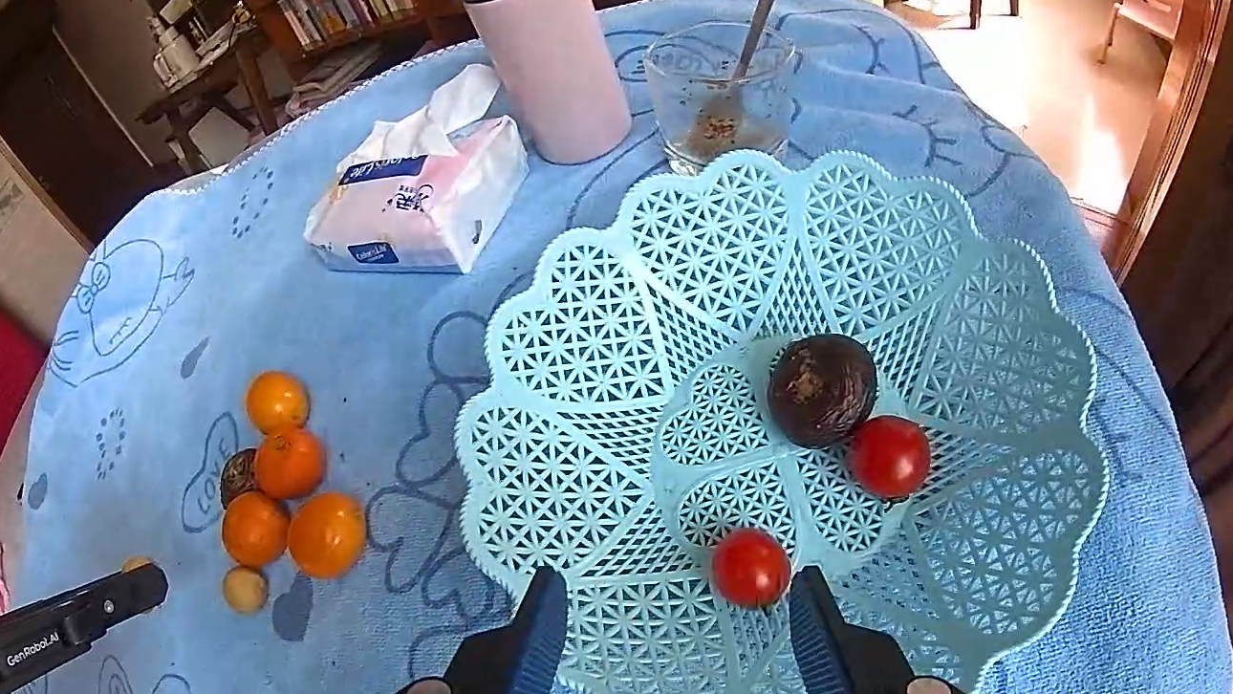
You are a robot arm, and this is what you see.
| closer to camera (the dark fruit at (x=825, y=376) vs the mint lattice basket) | The dark fruit. |
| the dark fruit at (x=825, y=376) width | 3.9 centimeters. |
